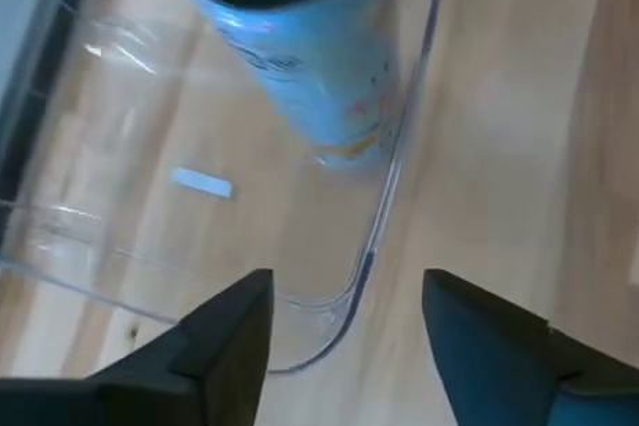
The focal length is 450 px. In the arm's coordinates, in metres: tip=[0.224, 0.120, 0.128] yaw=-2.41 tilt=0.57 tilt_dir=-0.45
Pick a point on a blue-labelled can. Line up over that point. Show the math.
Blue-labelled can: at (300, 13)
Spot straight below the gripper: (395, 292)
Error right in the picture ~ -0.008 m
Error up in the picture ~ 0.063 m
Picture right, in the arm's axes = (cos(yaw), sin(yaw)) = (cos(-2.41), sin(-2.41)) = (-0.744, -0.668)
Picture up, in the arm's axes = (-sin(yaw), cos(yaw)) = (0.668, -0.744)
Move = error right * picture right + error up * picture up = -0.008 * (-0.744, -0.668) + 0.063 * (0.668, -0.744) = (0.048, -0.042) m
Target = tip + move = (0.224, 0.120) + (0.048, -0.042) = (0.272, 0.078) m
Distance to move = sqrt(0.048**2 + (-0.042)**2) = 0.064 m
Lined up before moving (within 0.02 m)? 0.064 >= 0.02, so no
